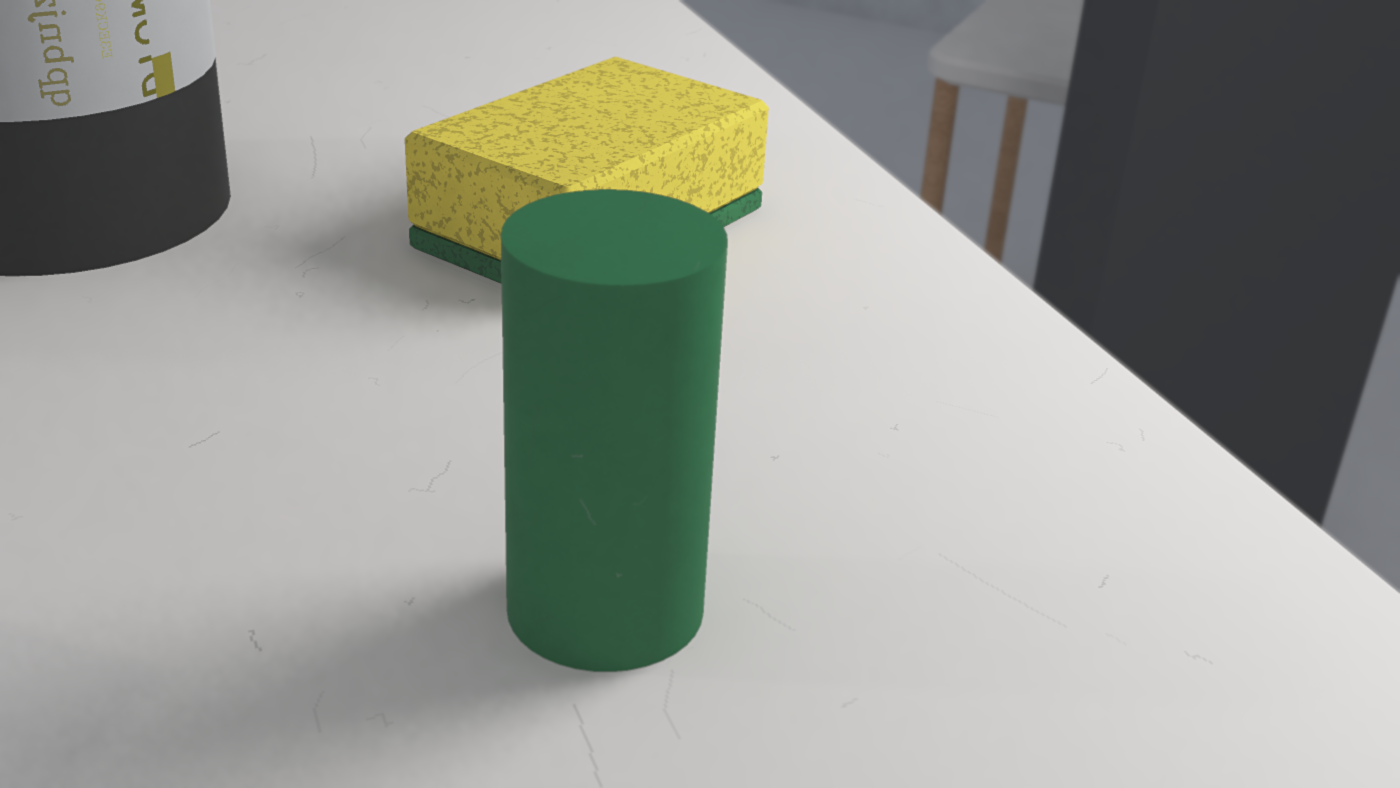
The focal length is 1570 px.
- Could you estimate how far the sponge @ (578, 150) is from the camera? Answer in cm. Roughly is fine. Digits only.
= 39
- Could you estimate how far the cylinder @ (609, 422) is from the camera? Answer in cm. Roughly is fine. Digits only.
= 24
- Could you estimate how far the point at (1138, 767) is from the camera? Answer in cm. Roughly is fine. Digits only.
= 26
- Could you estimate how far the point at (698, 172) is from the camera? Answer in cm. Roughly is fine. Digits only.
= 41
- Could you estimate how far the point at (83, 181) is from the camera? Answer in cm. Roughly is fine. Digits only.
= 38
